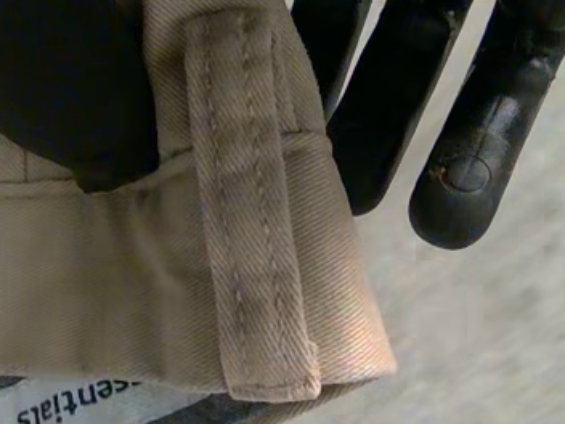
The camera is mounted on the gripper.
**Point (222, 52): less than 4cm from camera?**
no

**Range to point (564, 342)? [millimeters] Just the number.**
692

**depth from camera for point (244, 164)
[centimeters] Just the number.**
10.1

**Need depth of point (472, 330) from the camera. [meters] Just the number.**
0.712

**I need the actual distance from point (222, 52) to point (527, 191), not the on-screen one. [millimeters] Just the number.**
662

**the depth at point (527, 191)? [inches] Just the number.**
27.6

